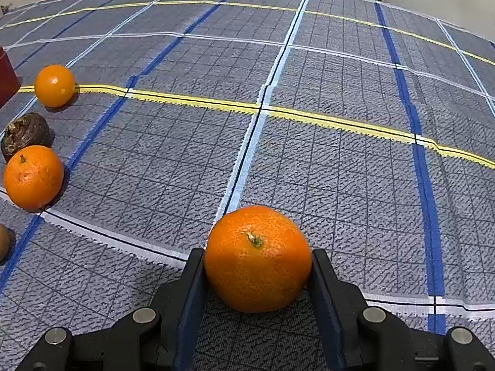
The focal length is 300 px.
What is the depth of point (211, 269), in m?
0.103
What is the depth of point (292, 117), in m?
0.191
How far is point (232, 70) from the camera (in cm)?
22.8
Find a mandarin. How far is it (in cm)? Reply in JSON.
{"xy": [257, 255], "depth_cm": 9.8}
